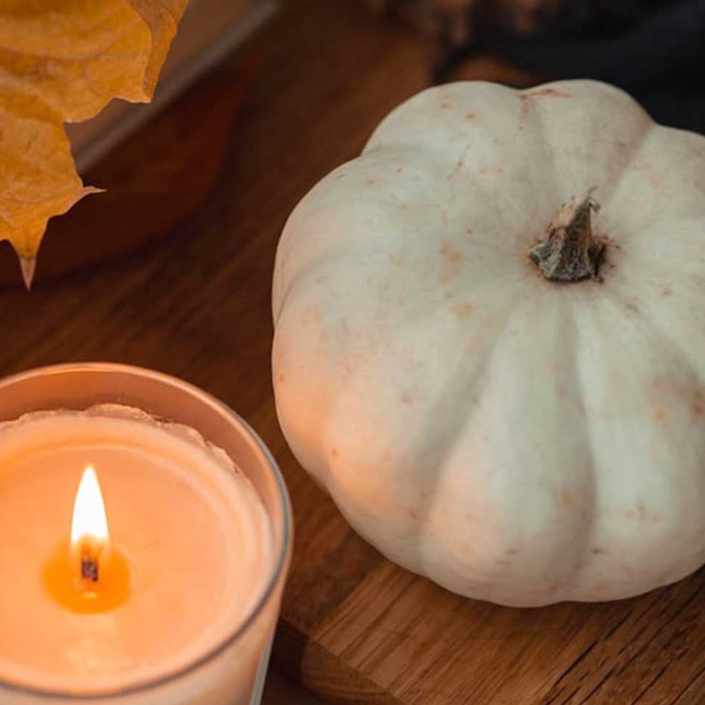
Is the candle rim at (137, 684) less than 9 in away from where the picture was taken? Format: JSON
Answer:
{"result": false}
Checking: how far is the pumpkin stem at (571, 245) from my camera right now in inches? Format: JSON
Answer:
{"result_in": 19.4}
26 in — is the candle flame at (88, 529) closer than that to the camera? Format: JSON
Answer:
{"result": true}
Say the depth of the spot at pixel (331, 98). Report lengths in inches. Format: JSON
Answer:
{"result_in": 25.6}
The spot at pixel (153, 257) — depth in inches? Format: JSON
Answer:
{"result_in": 23.7}
